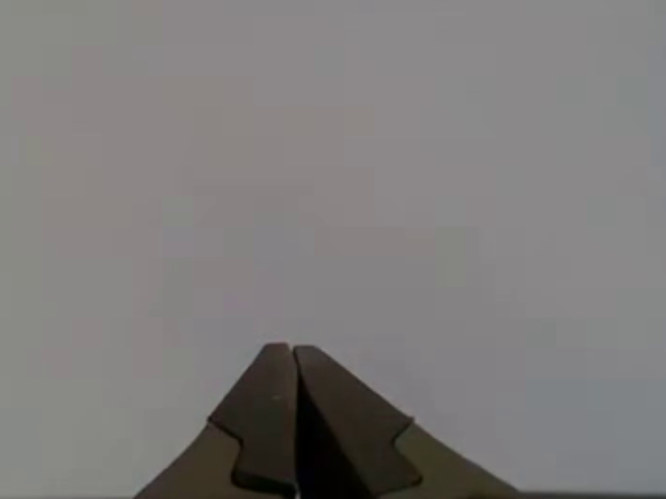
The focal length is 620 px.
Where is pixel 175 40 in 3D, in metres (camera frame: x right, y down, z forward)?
(-0.070, -0.093, 0.265)

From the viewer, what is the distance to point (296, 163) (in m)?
0.25

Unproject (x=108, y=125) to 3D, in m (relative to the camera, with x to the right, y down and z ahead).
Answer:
(-0.101, -0.056, 0.264)

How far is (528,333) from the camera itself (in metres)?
0.23

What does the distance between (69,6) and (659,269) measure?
26.8 centimetres

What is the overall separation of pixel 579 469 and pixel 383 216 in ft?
0.36

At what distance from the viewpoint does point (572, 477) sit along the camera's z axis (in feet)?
0.73

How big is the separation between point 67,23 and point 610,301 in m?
0.26

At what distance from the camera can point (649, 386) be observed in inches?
8.77

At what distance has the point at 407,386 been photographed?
22.9cm

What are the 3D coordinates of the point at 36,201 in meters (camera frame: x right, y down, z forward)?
(-0.137, -0.023, 0.266)

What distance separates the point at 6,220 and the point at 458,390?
21.1 centimetres

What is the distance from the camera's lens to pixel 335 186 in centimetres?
24.4

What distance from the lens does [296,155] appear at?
24.8 centimetres

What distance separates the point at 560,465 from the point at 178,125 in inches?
7.66

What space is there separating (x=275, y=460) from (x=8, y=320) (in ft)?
0.80

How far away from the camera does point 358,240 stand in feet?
0.78

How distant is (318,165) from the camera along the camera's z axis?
0.25 meters
